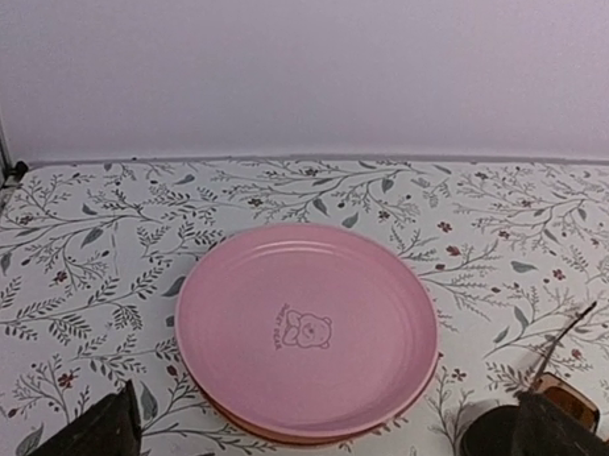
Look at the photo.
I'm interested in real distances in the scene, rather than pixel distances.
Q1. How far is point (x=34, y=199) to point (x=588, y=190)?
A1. It's about 76 cm.

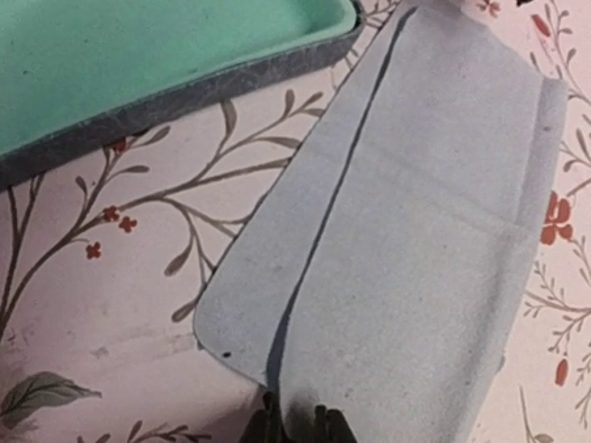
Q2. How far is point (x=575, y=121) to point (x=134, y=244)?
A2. It's about 15 cm.

